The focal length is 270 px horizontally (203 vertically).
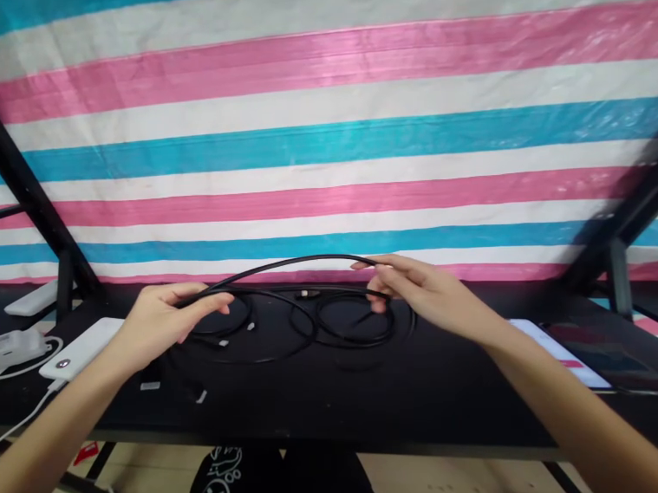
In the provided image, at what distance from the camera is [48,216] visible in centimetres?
44.6

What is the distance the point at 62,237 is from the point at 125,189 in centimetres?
23.8

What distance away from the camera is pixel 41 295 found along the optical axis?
0.47 meters

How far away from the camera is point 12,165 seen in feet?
1.24

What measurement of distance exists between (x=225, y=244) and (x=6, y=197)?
0.48 m

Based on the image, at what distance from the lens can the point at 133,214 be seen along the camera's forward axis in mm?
474

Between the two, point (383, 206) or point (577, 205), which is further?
point (577, 205)

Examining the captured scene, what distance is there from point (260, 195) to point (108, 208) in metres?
0.31

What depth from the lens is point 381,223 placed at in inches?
22.53

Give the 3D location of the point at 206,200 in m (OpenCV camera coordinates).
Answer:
(-0.232, -0.118, 0.482)

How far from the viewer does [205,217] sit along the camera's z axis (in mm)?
502

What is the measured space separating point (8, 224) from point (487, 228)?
1.05m

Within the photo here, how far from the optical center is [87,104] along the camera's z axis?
0.35 meters

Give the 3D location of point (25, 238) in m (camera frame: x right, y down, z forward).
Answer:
(-0.697, -0.029, 0.481)

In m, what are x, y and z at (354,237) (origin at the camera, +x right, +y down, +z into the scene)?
(0.048, -0.023, 0.589)

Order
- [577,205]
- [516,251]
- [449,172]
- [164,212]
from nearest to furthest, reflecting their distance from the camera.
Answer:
1. [164,212]
2. [449,172]
3. [577,205]
4. [516,251]

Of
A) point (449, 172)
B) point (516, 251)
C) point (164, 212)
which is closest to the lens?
point (164, 212)

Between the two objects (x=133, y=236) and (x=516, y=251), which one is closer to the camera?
(x=133, y=236)

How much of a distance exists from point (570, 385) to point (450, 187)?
429mm

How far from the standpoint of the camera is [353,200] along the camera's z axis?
0.53m

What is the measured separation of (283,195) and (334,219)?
4.65 inches

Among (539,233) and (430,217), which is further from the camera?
(539,233)

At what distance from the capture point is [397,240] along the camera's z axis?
61.7 centimetres
